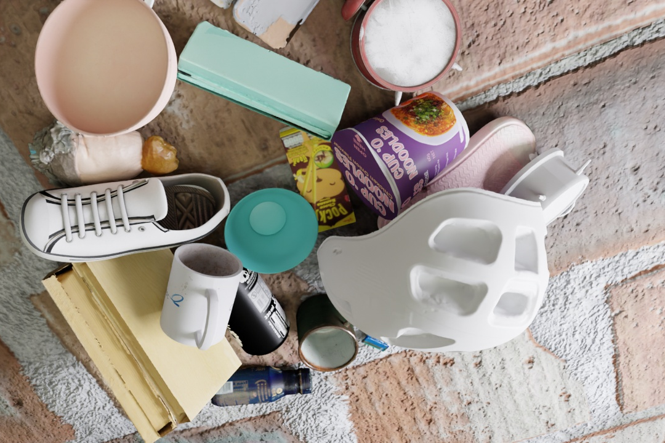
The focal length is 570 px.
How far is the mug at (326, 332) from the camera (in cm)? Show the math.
Endpoints: (325, 293), (325, 371)
Actual size ≈ 11.3 cm
Size in the image = 371 − 293 = 78 px
Depth = focal length × actual size / size in the image = 570 × 11.3 / 78 = 82.6 cm
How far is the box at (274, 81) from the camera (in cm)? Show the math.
Endpoints: (184, 47), (342, 116)
Actual size ≈ 19.6 cm
Size in the image = √((342 − 184)² + (116 − 47)²) = 172 px
Depth = focal length × actual size / size in the image = 570 × 19.6 / 172 = 65.0 cm
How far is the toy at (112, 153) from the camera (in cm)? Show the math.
Endpoints: (28, 148), (177, 168)
Actual size ≈ 18.0 cm
Size in the image = √((177 − 28)² + (168 − 148)²) = 150 px
Depth = focal length × actual size / size in the image = 570 × 18.0 / 150 = 68.4 cm
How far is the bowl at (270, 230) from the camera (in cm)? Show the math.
Endpoints: (224, 230), (318, 230)
Actual size ≈ 12.4 cm
Size in the image = 318 − 224 = 94 px
Depth = focal length × actual size / size in the image = 570 × 12.4 / 94 = 75.2 cm
